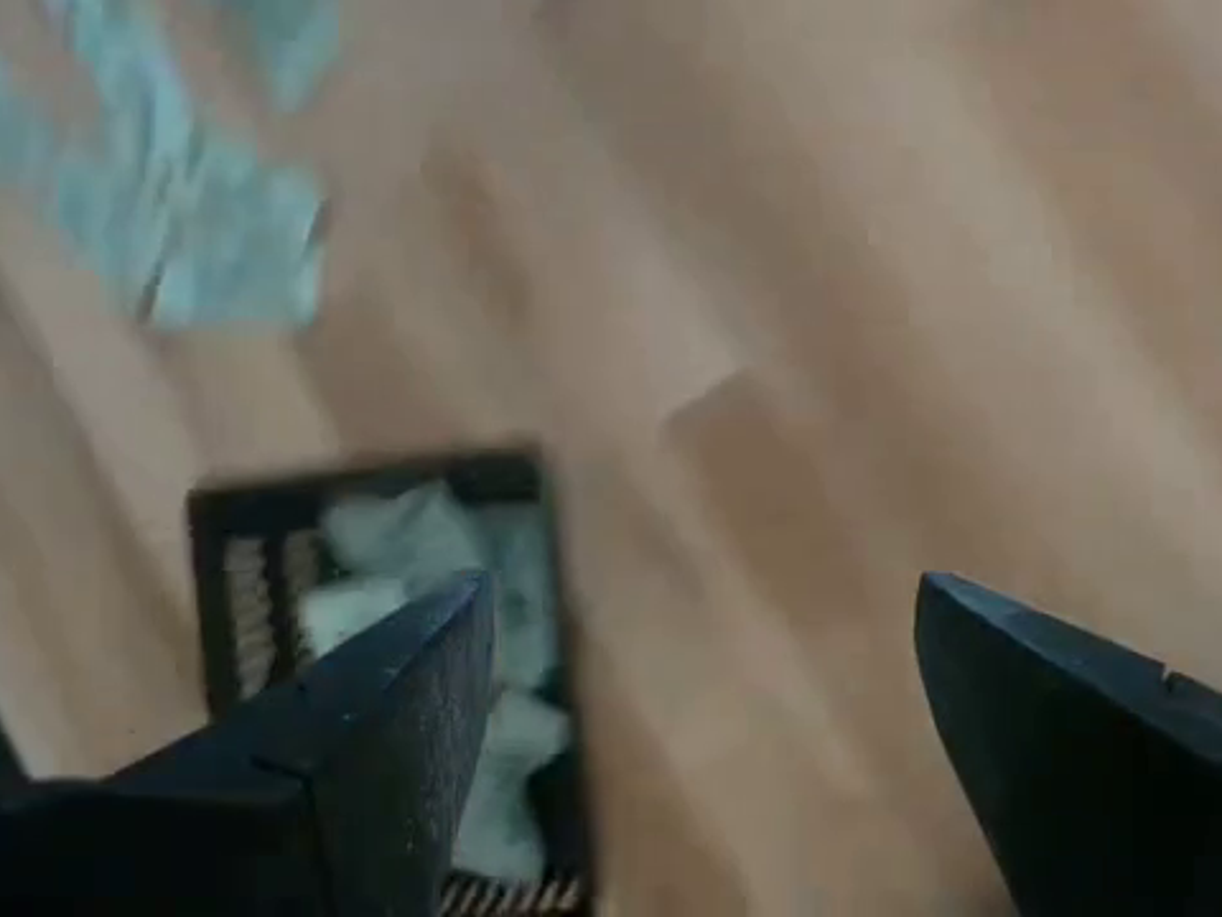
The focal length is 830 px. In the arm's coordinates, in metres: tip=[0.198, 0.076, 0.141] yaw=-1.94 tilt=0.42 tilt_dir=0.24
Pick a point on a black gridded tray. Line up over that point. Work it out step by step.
Black gridded tray: at (263, 561)
Where the gripper would land: (801, 508)
Gap right in the picture ≈ -0.195 m
Gap up in the picture ≈ -0.022 m
Picture right, in the arm's axes = (cos(yaw), sin(yaw)) = (cos(-1.94), sin(-1.94)) = (-0.361, -0.933)
Picture up, in the arm's axes = (-sin(yaw), cos(yaw)) = (0.933, -0.361)
Move = gap right × picture right + gap up × picture up = -0.195 × (-0.361, -0.933) + (-0.022) × (0.933, -0.361) = (0.050, 0.190) m
New position = tip + move = (0.198, 0.076) + (0.050, 0.190) = (0.248, 0.266) m
Length of the move = √(0.050² + 0.190²) = 0.196 m
Lined up to begin with (within 0.02 m)? 0.196 ≥ 0.02, so no
